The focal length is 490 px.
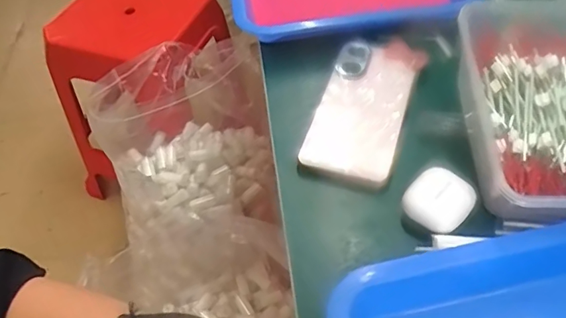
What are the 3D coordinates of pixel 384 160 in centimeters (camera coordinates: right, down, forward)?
(8.4, 0.1, 40.6)

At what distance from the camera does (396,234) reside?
0.37m

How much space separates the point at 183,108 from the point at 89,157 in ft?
1.25

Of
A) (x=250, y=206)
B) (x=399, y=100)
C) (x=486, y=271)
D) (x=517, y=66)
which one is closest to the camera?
(x=486, y=271)

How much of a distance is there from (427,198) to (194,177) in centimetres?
56.8

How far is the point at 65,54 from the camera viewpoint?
39.47 inches

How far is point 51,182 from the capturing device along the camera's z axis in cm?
141.0

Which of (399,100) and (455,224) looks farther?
(399,100)

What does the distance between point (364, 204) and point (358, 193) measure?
1.1 cm

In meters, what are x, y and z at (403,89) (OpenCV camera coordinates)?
(0.113, -0.065, 0.458)

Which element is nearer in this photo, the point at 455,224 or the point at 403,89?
the point at 455,224

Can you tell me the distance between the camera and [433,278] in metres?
0.32

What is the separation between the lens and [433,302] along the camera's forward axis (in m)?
0.32

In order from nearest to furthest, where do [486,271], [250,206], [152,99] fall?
[486,271], [250,206], [152,99]

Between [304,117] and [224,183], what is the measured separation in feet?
1.32

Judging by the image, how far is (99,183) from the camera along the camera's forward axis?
130.9 cm

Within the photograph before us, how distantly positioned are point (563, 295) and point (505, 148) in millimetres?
103

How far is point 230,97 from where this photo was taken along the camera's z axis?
1032 mm

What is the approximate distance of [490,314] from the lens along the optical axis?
320mm

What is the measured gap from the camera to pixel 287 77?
50.0cm

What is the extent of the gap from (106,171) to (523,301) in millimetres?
1140

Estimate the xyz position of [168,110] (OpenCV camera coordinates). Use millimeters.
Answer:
(-241, -101, 1030)
